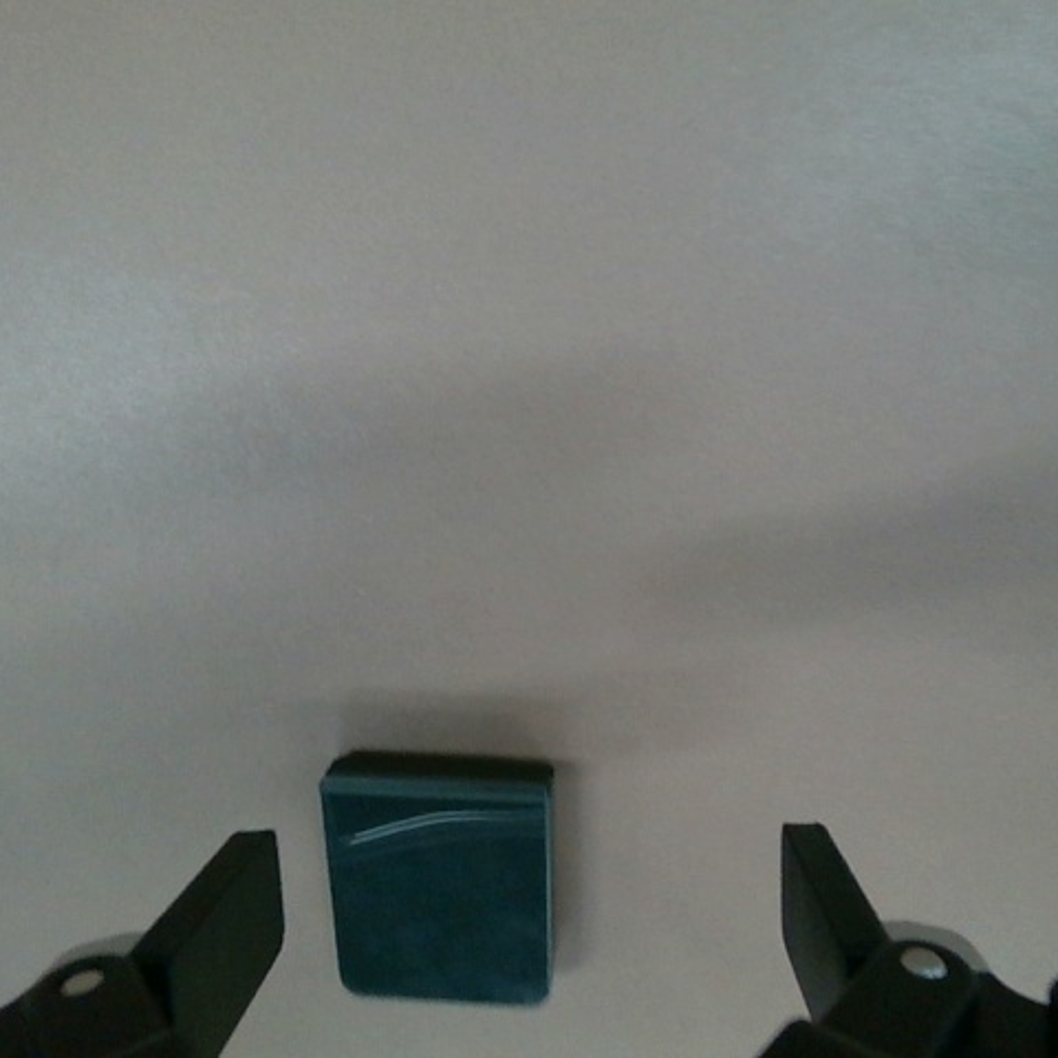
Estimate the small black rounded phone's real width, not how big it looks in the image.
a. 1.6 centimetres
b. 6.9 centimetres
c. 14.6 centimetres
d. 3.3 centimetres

b

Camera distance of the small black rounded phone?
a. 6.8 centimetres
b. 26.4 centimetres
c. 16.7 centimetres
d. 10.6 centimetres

b

